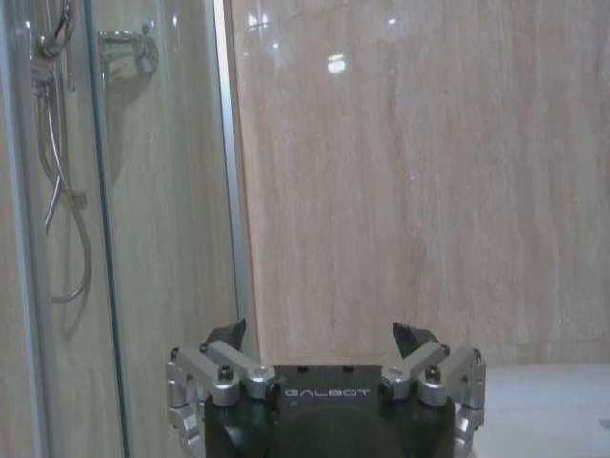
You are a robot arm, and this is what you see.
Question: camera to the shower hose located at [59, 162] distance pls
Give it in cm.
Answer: 33.7 cm

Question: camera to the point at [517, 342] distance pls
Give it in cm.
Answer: 64.7 cm

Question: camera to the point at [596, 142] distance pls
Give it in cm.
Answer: 61.6 cm

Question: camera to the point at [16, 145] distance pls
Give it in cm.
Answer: 30.0 cm

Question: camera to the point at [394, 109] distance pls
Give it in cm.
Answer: 67.2 cm

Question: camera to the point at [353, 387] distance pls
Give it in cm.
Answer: 14.3 cm

